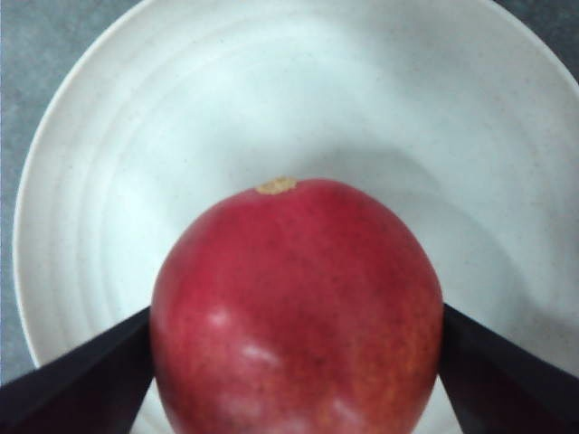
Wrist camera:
Q: In this image, which is closer: the white plate at pixel [181, 117] or the pomegranate at pixel [298, 307]? Return JSON.
A: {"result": "pomegranate"}
Q: Is the point at [528, 220] at a shallower depth than the point at [260, 259]? Return JSON.
A: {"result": false}
Q: In this picture, how far from the camera is the point at [327, 99] (m)? Return JSON.
A: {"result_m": 0.150}
